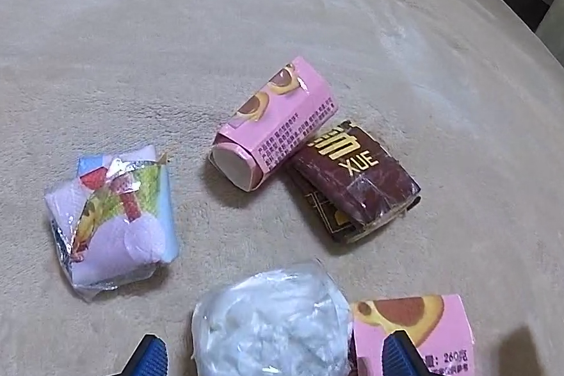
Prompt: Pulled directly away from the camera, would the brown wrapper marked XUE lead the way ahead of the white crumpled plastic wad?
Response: Yes.

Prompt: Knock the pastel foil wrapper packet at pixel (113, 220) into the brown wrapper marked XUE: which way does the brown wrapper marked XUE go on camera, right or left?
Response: Right.

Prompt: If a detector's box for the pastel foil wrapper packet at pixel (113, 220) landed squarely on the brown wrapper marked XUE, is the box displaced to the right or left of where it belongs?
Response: Right.

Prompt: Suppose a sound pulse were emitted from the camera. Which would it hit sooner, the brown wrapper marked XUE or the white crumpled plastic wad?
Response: The white crumpled plastic wad.

